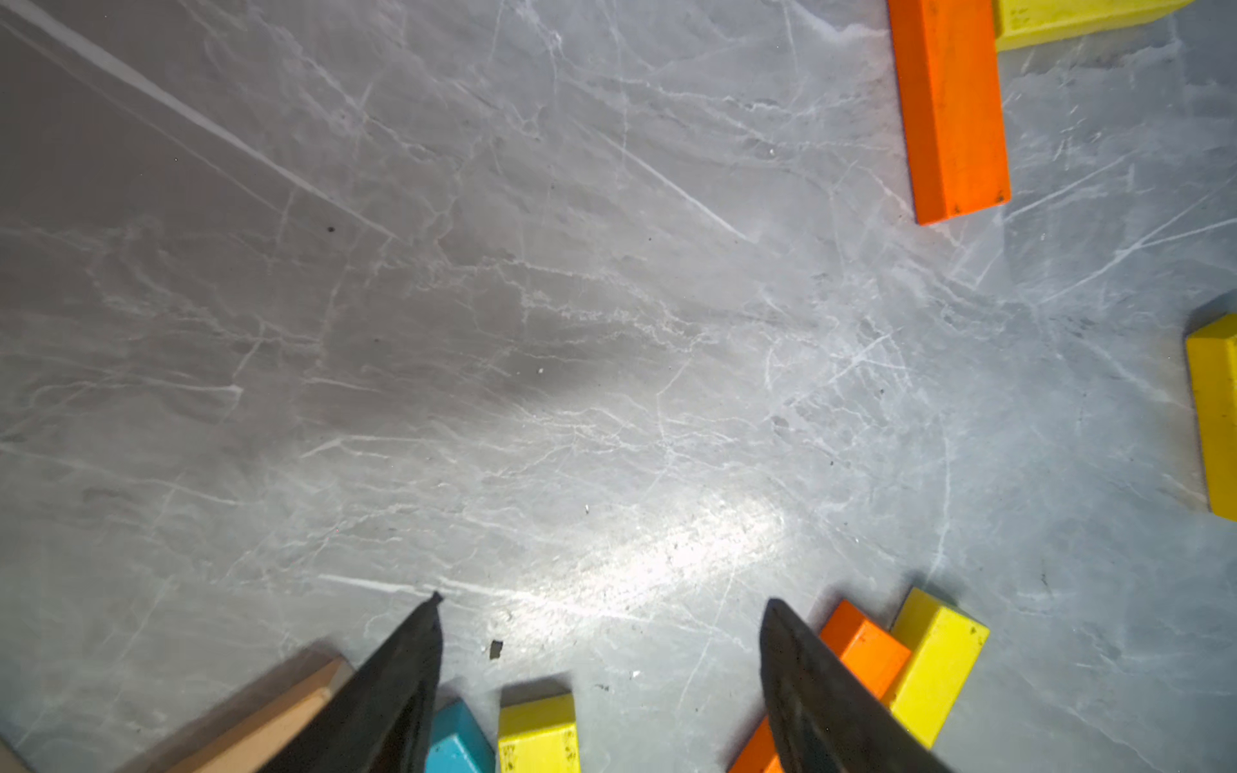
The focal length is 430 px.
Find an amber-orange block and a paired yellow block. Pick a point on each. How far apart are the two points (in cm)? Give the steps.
Amber-orange block: at (942, 30), depth ~ 15.3 cm
Paired yellow block: at (538, 744), depth ~ 15.8 cm
Gap in the image plane ~ 28.0 cm
Depth gap = 15.8 - 15.3 = 0.5 cm
Straight-line distance = sqrt(gap in the image plane**2 + depth gap**2) = sqrt(28.0**2 + 0.5**2) = 28.0 cm
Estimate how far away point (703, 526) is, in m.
0.17
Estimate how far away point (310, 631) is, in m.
0.15
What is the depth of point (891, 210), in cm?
17.2
